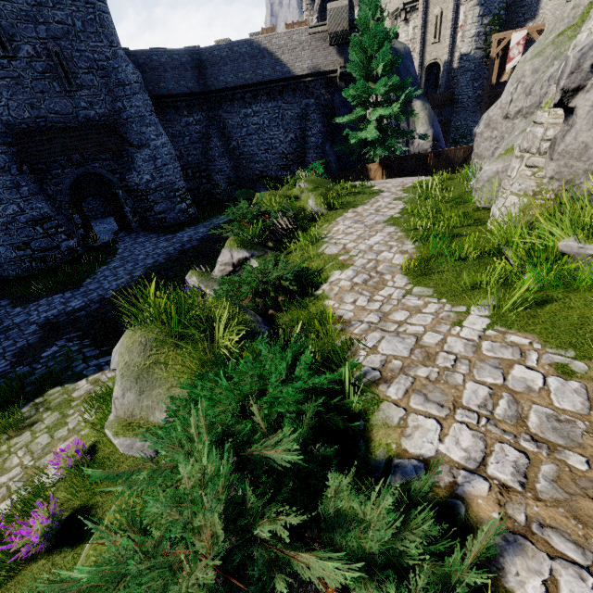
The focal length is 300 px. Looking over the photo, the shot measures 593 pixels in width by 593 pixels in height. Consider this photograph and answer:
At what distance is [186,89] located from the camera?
866 inches

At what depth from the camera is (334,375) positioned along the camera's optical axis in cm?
323

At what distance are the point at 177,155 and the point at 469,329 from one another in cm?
2577

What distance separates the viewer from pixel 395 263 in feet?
20.5

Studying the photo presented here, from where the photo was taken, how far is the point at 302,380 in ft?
10.7

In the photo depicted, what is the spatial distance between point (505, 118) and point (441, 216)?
526 centimetres

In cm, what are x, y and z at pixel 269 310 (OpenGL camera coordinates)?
(-54, -28, -580)

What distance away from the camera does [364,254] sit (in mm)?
6801

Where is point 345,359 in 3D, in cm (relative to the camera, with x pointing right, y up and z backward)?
(65, -84, -394)

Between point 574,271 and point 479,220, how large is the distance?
13.0 ft

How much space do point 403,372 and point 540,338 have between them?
68.6 inches

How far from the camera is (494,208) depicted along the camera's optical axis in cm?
700

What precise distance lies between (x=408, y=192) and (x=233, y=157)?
18956 millimetres

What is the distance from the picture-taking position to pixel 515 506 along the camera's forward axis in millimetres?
2074

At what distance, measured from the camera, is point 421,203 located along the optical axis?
9.88m

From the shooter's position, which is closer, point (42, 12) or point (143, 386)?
point (143, 386)

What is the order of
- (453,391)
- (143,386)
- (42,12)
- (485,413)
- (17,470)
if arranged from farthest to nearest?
(42,12) → (17,470) → (143,386) → (453,391) → (485,413)

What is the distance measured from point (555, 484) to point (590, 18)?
7.57 metres

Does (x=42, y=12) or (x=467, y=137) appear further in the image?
(x=467, y=137)

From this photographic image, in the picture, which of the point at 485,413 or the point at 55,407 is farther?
the point at 55,407

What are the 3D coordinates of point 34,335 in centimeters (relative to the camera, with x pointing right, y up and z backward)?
(-901, -136, -1020)

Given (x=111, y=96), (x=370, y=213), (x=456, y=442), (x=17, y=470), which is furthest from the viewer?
(x=111, y=96)

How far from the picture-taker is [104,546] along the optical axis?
2520mm
